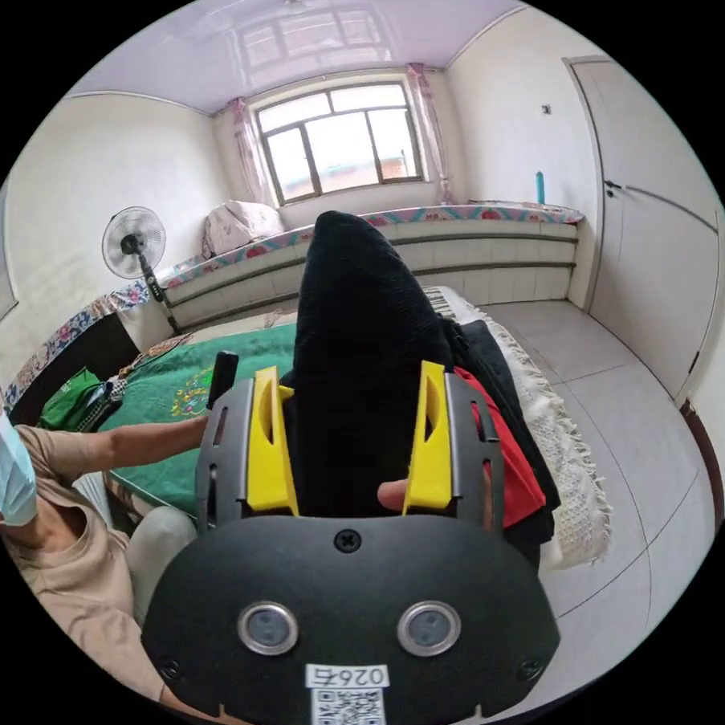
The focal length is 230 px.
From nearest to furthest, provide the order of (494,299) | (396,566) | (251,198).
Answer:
(396,566) < (494,299) < (251,198)

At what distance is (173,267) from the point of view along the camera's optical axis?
6.725ft

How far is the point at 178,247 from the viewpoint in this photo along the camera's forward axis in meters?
2.106

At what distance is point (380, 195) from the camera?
3.385 metres

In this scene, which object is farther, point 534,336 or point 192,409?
point 534,336

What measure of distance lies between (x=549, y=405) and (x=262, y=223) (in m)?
3.886

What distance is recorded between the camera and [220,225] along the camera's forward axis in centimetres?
249.6

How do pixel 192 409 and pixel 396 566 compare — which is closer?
pixel 396 566

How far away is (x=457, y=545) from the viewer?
41mm

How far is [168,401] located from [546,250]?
3061 mm

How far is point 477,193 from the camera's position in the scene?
2.989 m

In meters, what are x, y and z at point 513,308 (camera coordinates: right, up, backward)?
(1.469, 0.533, -1.898)

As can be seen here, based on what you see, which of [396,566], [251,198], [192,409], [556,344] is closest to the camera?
[396,566]

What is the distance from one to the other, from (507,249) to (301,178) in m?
3.728

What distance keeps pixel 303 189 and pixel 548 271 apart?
409.6cm

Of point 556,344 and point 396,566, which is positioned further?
point 556,344

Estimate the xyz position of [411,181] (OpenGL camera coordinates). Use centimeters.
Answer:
(88.7, 323.4, -328.3)

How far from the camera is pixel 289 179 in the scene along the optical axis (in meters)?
3.265

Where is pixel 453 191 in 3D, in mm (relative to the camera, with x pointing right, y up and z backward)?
(1611, 3028, -3184)

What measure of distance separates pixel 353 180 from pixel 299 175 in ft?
3.239

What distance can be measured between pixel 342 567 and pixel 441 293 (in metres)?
1.226

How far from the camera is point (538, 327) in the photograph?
160.7 cm

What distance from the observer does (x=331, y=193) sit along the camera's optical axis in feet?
11.221
